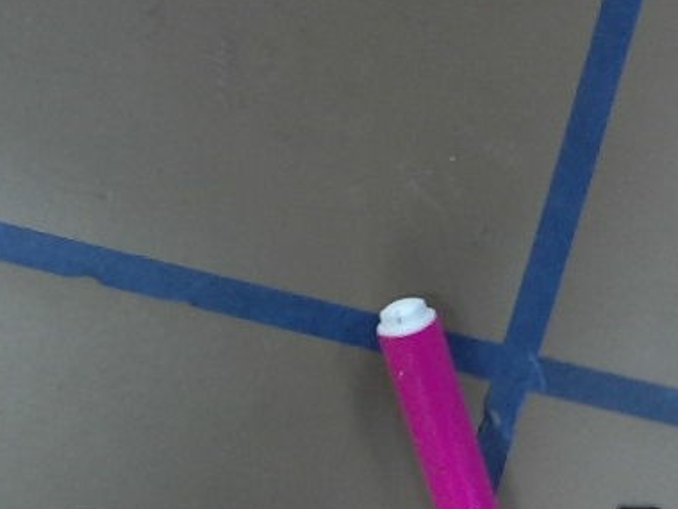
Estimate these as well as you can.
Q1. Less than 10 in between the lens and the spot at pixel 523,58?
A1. Yes

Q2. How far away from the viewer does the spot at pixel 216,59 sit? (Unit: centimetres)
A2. 20.6 cm

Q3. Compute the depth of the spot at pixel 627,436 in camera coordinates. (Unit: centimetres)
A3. 22.8 cm

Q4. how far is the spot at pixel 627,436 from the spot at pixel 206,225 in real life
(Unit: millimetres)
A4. 125 mm

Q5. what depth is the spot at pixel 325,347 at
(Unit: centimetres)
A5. 22.0 cm

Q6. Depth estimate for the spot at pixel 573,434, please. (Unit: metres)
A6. 0.227 m

